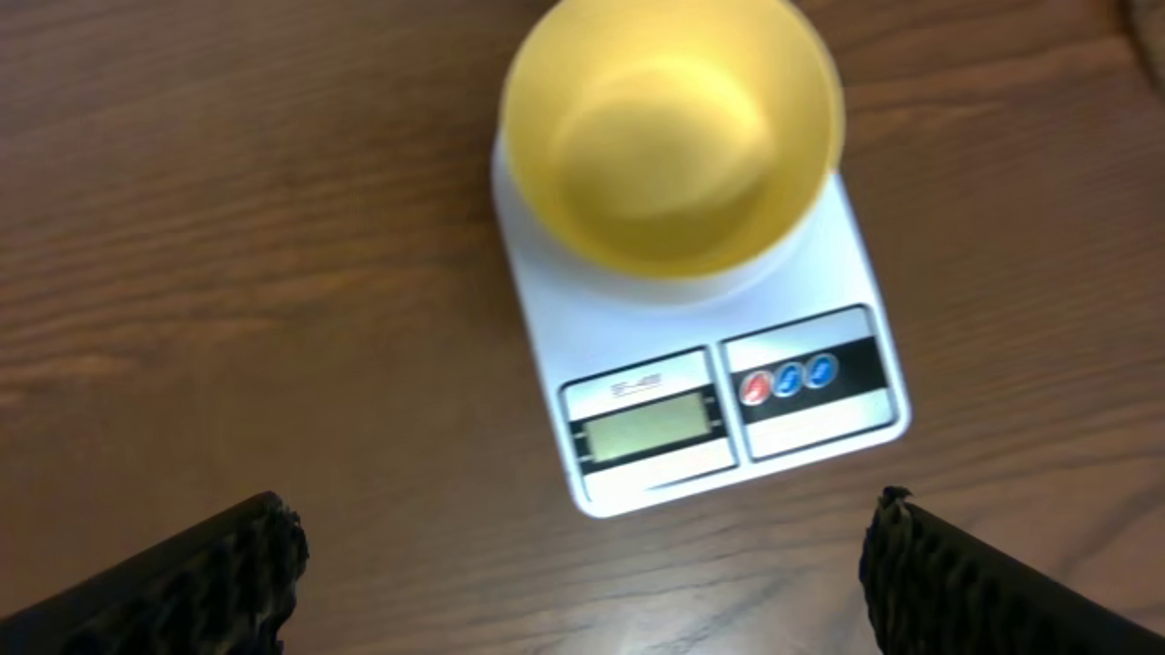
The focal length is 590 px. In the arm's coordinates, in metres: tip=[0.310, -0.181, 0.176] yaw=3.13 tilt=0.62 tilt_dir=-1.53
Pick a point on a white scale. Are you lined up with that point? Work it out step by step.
White scale: pixel (721, 379)
Spot straight below the gripper: (596, 467)
Gap right in the picture ≈ 0.055 m
Gap up in the picture ≈ 0.038 m
Picture right, in the arm's axes = (cos(yaw), sin(yaw)) = (cos(3.13), sin(3.13)) = (-1.000, 0.012)
Picture up, in the arm's axes = (-sin(yaw), cos(yaw)) = (-0.012, -1.000)
Move = gap right × picture right + gap up × picture up = 0.055 × (-1.000, 0.012) + 0.038 × (-0.012, -1.000) = (-0.055, -0.037) m
Goal = tip + move = (0.310, -0.181) + (-0.055, -0.037) = (0.255, -0.218) m
Distance to move = √((-0.055)² + (-0.037)²) = 0.066 m
Lined up (within 0.02 m)? 0.066 ≥ 0.02, so no
